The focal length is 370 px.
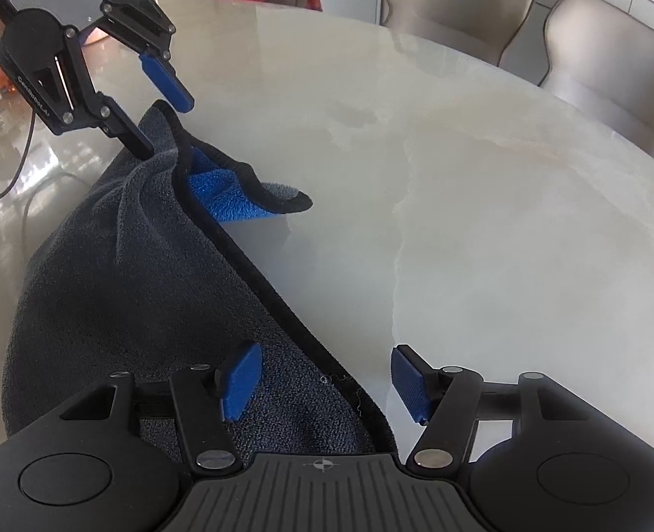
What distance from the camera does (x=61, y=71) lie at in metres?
0.175

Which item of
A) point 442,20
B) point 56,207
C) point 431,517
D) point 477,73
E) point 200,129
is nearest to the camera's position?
point 431,517

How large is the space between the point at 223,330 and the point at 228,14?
603 millimetres

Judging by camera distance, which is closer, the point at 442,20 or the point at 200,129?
the point at 200,129

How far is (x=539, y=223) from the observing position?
23.7 cm

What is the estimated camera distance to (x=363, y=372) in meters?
0.184

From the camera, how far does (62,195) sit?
0.247 metres

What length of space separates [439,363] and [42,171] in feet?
1.215

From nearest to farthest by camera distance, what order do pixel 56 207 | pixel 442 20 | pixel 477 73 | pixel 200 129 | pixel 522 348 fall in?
pixel 522 348 < pixel 56 207 < pixel 200 129 < pixel 477 73 < pixel 442 20

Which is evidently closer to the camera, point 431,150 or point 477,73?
point 431,150

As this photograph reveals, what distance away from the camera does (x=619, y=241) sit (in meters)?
0.228

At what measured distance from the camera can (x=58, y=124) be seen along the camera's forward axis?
0.185 metres

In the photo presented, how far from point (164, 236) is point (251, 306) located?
2.30 inches

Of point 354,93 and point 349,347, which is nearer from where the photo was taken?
point 349,347

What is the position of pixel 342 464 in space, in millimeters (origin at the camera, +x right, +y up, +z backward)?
(3, -35, -57)

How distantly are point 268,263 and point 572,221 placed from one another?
22.9cm

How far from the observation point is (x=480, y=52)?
75.9cm

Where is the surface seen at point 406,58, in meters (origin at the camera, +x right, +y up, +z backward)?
(0.094, 0.248, -0.382)

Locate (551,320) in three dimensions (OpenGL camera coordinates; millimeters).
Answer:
(138, -33, -194)

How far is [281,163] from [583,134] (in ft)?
1.051

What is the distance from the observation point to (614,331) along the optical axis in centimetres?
18.7

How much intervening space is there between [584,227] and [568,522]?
26.4 centimetres

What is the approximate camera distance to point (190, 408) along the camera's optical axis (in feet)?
0.241
